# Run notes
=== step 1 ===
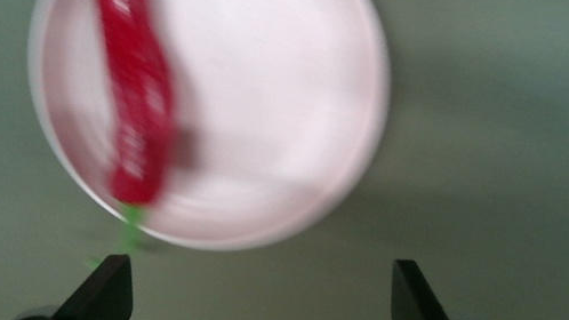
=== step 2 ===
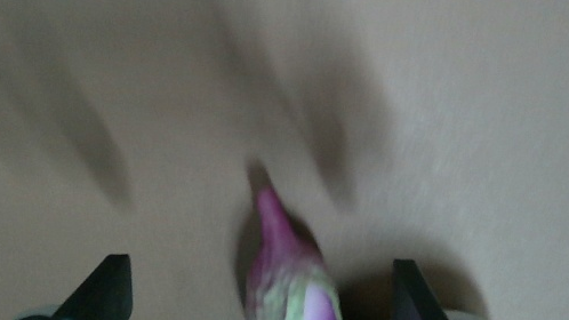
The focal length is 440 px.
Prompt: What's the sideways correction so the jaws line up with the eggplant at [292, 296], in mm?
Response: 11 millimeters to the right.

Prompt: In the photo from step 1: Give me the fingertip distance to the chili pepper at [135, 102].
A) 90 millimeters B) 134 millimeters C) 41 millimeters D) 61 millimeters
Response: B)

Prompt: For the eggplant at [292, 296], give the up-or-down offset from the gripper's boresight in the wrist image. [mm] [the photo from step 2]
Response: 5 millimeters down.

